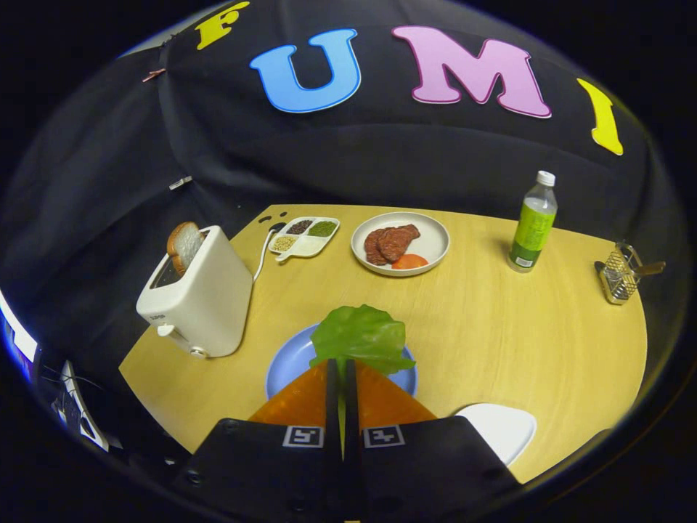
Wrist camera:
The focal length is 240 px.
(1) nearer the camera? the bread slice @ 184,243 or the greens @ 361,338
Solution: greens
(2) Say the depth of the bottle @ 533,225. Answer in millimetres. Digits only.
Solution: 298
(3) How far into the scene is the table @ 491,327, counting from the camera, in millimetres? Digits only.
Solution: 301
